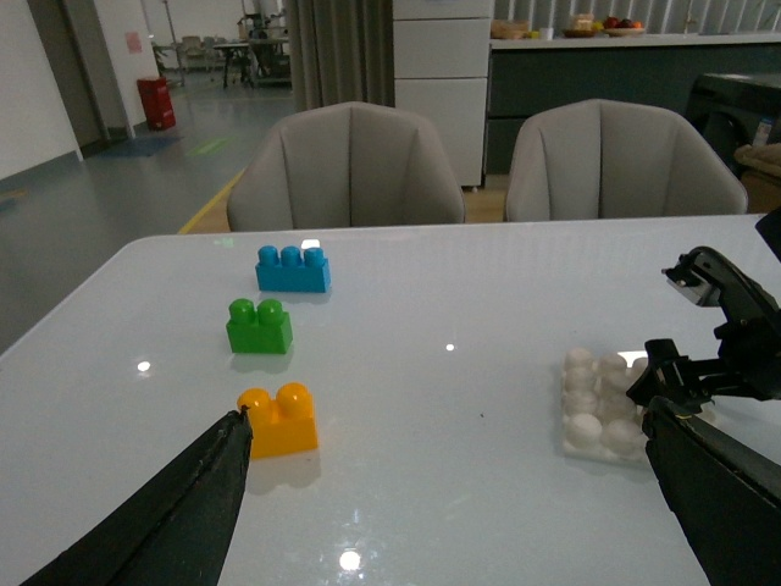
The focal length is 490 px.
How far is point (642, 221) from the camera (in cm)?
89.0
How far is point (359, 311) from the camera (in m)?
0.63
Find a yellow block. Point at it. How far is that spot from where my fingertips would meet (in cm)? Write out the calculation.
Where the fingertips would meet: at (432, 402), depth ≈ 10.2 cm
Yellow block: at (278, 419), depth ≈ 40.5 cm
Forward = object depth − fingertip depth = 40.5 − 10.2 = 30.3 cm
Right of the fingertips ≈ -10.2 cm
Down from the fingertips ≈ 7.8 cm
Total distance = √(forward² + right² + down²) = √(30.3² + (-10.2)² + 7.8²) = 32.9 cm
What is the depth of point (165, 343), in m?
0.58
